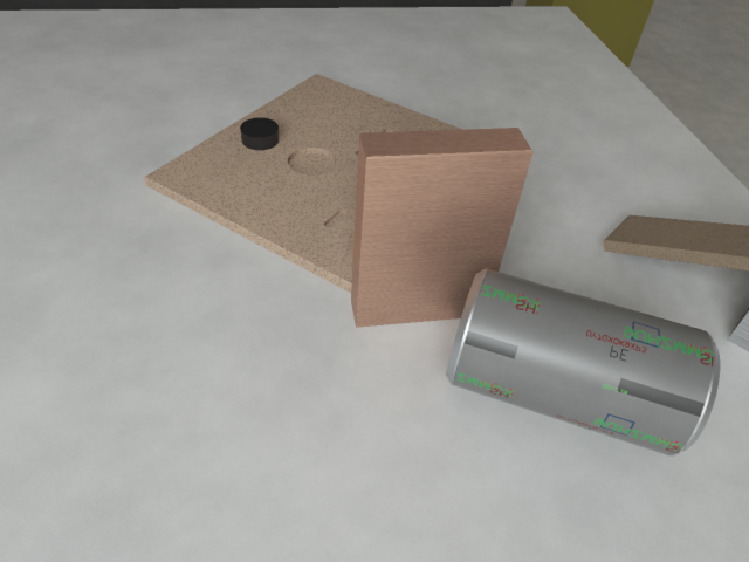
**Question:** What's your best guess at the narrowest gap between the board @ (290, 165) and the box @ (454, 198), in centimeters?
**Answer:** 0.7

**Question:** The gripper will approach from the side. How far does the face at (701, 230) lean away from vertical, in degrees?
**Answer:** 65

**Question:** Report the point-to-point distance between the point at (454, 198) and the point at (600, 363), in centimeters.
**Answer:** 10.7

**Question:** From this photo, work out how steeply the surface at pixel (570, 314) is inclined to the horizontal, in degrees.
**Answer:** 4

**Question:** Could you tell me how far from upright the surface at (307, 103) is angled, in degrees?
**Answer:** 90

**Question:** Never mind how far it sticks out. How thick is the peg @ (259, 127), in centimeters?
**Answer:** 3.0

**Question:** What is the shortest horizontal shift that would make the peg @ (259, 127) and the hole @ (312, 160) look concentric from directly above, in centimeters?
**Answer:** 5.0

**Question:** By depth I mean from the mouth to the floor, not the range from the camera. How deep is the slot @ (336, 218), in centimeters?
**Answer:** 0.3

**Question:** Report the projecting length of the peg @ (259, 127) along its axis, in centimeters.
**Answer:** 1.2

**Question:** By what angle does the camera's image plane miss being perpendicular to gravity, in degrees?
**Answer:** 45

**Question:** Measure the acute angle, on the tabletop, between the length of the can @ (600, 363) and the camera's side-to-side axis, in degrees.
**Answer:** 20

